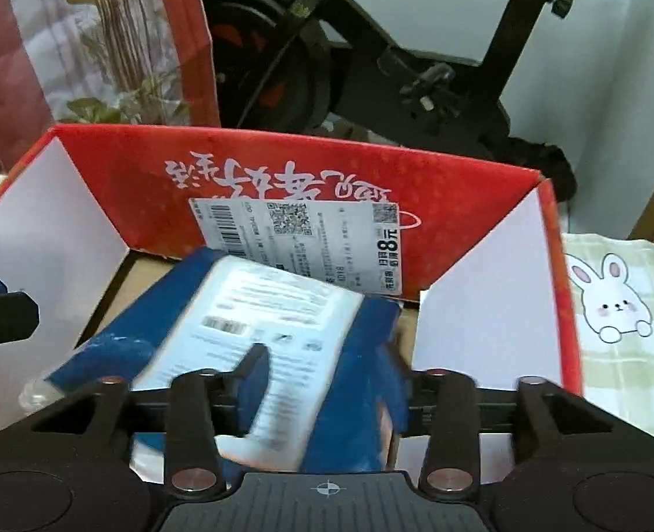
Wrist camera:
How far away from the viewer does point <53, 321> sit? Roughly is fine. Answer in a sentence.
I'd say 248 mm.
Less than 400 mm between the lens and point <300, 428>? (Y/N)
Y
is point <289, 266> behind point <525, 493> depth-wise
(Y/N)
Y
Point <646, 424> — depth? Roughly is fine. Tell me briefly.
Around 227 mm.
